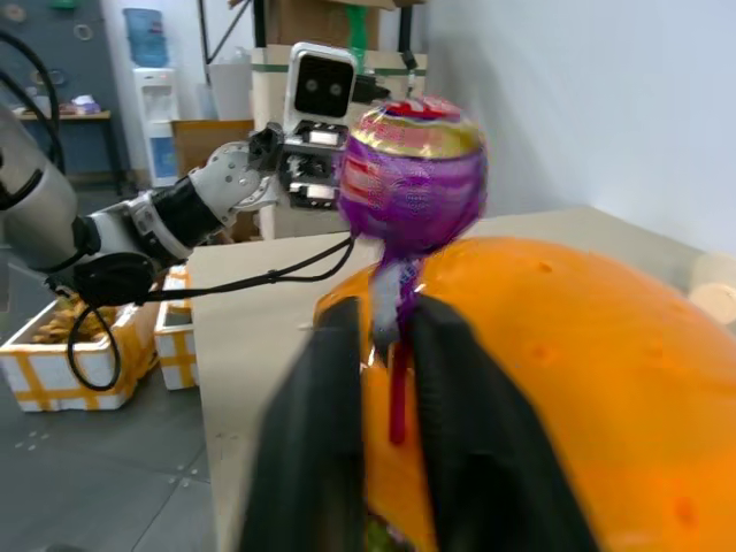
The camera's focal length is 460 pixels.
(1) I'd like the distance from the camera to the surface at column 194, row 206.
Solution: 377mm or so.
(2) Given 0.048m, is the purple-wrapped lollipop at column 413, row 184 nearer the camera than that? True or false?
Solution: False
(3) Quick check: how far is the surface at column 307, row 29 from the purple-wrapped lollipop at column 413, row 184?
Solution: Around 1043mm.
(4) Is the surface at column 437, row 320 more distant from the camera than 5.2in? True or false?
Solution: False
